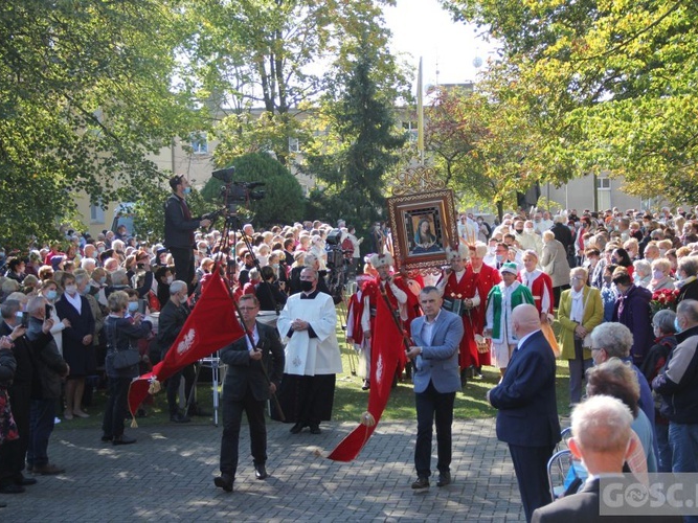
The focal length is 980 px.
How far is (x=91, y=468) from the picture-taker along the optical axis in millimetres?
11500

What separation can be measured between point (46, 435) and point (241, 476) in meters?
2.33

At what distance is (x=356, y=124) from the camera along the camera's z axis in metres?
38.7

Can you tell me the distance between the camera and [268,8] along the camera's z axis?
43.4 metres

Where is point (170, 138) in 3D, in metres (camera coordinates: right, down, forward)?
(-3.37, -2.32, 18.54)

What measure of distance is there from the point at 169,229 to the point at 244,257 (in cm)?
338

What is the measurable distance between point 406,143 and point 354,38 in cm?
529

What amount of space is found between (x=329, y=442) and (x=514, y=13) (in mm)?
16884

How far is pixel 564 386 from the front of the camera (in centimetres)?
1485

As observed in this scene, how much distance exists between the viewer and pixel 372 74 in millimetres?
39159

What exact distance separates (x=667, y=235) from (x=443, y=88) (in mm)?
31370

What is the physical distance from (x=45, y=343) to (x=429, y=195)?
585cm

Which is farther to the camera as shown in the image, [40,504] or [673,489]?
[40,504]

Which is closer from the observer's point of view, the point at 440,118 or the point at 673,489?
the point at 673,489

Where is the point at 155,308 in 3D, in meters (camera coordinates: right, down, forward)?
(-3.12, 0.75, 15.84)

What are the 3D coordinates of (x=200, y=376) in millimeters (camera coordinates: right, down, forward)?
(-2451, 1890, 16228)

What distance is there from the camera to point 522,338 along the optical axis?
7.82 m

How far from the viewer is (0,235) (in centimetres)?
1516

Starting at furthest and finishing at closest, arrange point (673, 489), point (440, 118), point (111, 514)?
point (440, 118) > point (111, 514) > point (673, 489)

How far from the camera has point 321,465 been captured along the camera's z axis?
443 inches

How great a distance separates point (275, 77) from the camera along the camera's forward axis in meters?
44.8

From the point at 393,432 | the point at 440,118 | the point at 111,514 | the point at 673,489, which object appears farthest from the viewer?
the point at 440,118

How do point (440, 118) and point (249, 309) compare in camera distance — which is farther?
point (440, 118)
